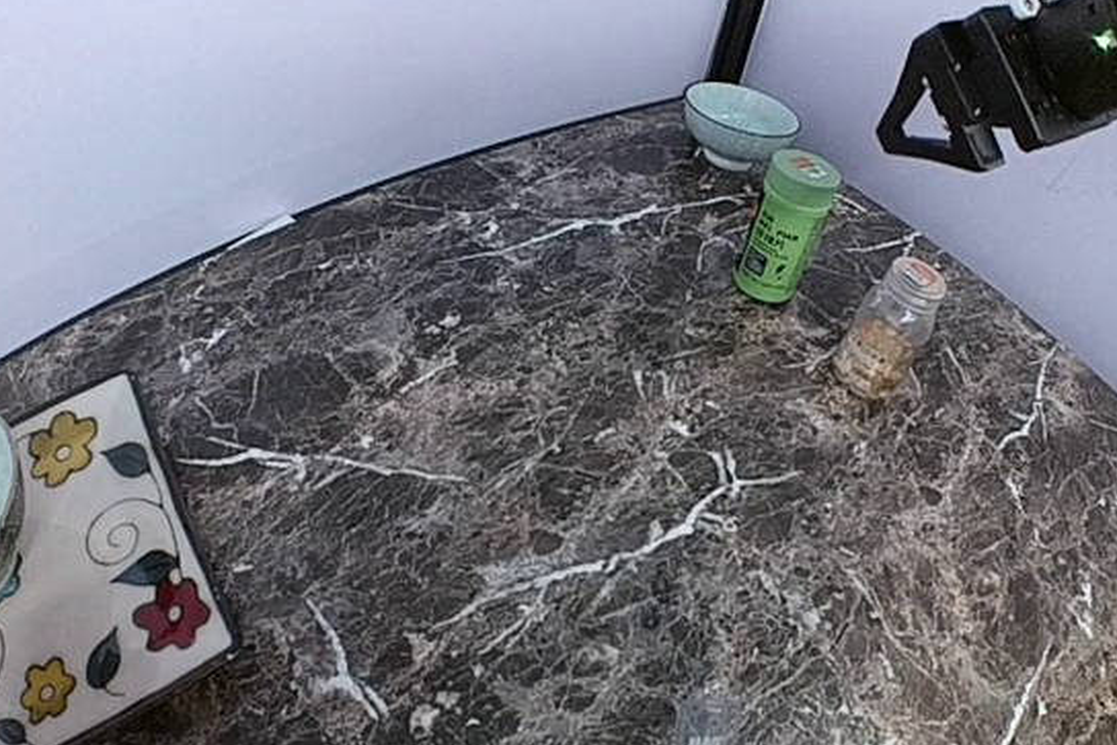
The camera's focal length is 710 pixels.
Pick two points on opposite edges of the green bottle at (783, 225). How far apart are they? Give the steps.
True size: about 4.6 cm
Opposite edges: (757, 216), (819, 239)
Size in the image = sqrt((819 - 757)^2 + (239 - 216)^2) = 66 px
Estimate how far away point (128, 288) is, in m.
0.439
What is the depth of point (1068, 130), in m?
0.245
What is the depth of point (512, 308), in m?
0.461
